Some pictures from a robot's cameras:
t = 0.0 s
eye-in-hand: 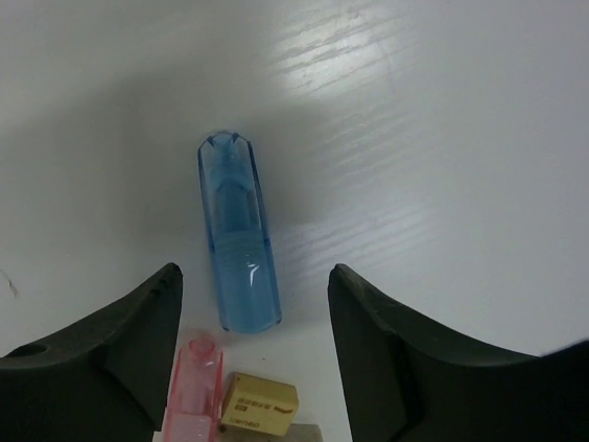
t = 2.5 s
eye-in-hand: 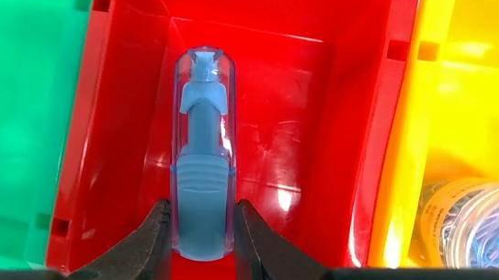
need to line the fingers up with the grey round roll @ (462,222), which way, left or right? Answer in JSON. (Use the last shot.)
{"answer": "right"}

